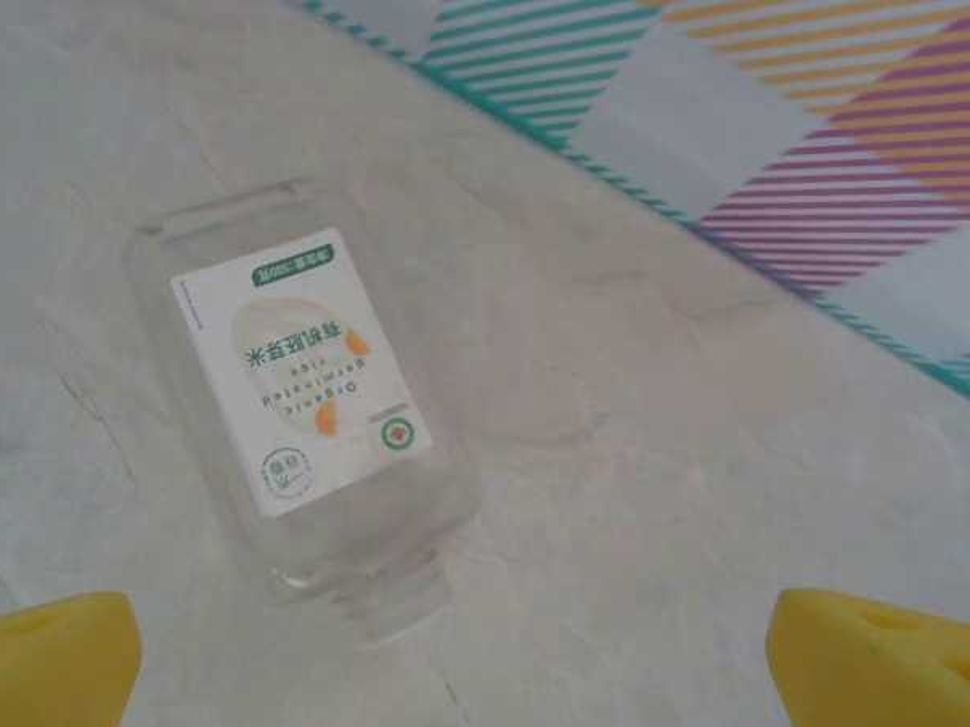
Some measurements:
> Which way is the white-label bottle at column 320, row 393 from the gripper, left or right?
For the white-label bottle at column 320, row 393, it's left.
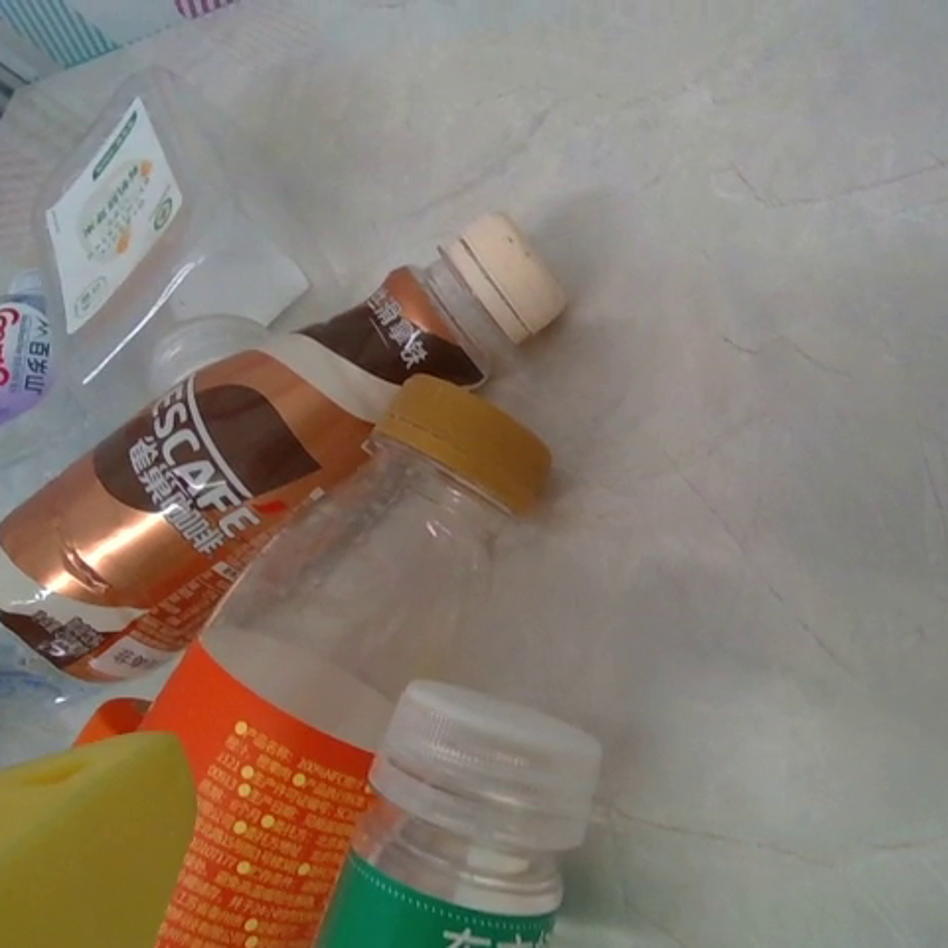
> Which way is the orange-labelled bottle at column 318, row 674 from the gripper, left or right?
For the orange-labelled bottle at column 318, row 674, it's left.
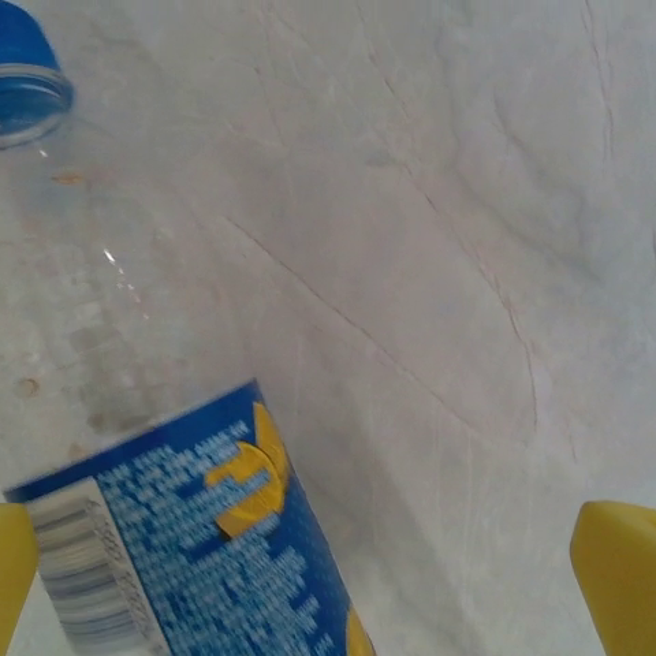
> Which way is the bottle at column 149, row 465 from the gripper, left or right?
For the bottle at column 149, row 465, it's left.
